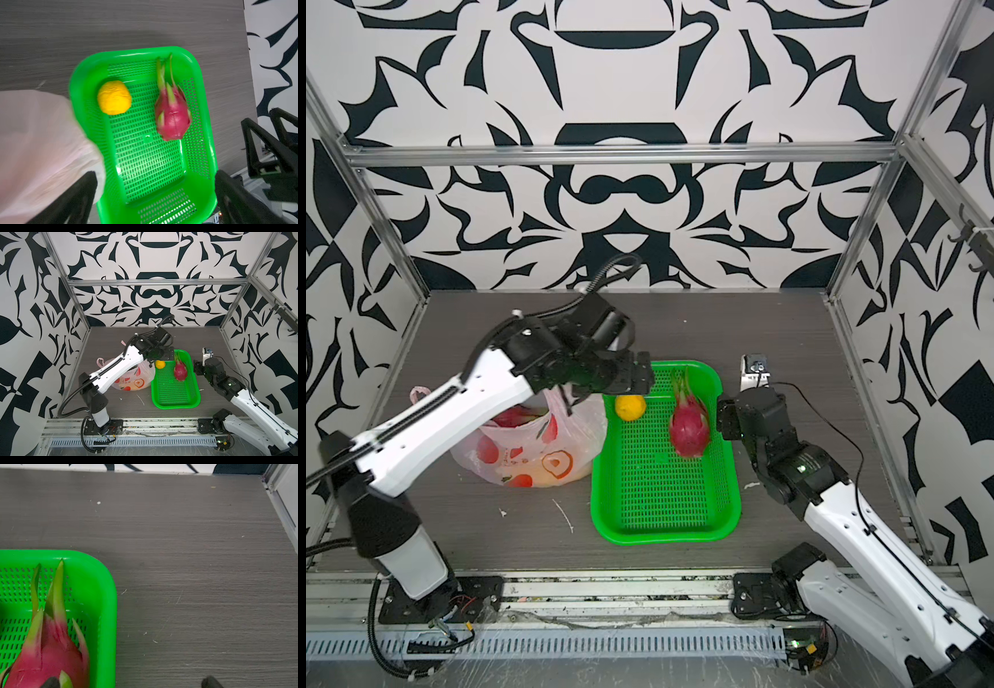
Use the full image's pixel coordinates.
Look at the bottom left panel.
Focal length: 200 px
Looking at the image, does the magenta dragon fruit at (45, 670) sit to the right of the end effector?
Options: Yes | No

No

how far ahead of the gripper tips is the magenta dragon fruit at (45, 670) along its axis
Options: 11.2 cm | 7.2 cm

7.2 cm

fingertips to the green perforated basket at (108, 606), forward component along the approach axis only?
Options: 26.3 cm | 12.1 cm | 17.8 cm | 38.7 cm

12.1 cm

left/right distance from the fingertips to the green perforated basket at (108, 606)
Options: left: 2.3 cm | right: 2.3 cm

left: 2.3 cm

